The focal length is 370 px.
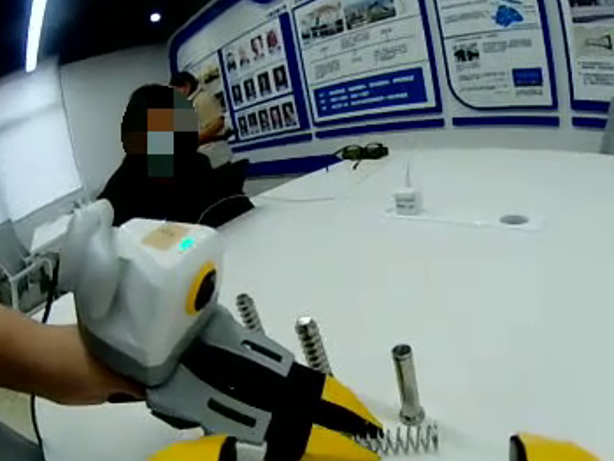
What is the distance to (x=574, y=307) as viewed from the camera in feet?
0.828

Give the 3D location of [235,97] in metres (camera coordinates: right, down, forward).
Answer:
(-0.790, -1.411, 3.707)

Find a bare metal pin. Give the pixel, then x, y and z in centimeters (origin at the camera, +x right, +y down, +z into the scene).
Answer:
(407,381), at (5.6, 8.6, 19.1)

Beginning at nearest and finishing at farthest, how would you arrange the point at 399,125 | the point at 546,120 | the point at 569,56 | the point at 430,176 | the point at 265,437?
the point at 265,437
the point at 430,176
the point at 569,56
the point at 546,120
the point at 399,125

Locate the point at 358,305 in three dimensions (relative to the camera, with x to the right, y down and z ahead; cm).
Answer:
(5.0, 7.4, 35.5)

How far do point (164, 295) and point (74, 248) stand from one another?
0.047 m

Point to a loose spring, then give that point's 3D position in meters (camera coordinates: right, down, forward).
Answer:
(407, 440), at (0.057, 0.126, 0.189)

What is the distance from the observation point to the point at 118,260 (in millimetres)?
149

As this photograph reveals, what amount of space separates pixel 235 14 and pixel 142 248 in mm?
3845

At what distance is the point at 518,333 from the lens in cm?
24.9

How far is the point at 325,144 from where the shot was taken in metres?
3.107

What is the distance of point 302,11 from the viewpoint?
8.772 feet

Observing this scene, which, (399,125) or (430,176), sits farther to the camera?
(399,125)

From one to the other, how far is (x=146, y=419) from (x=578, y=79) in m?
2.251

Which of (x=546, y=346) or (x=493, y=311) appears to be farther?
(x=493, y=311)

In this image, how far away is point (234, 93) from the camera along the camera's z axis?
371.0cm

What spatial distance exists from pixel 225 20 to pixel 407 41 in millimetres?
2168

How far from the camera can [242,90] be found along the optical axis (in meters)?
3.597

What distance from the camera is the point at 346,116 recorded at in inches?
111.24
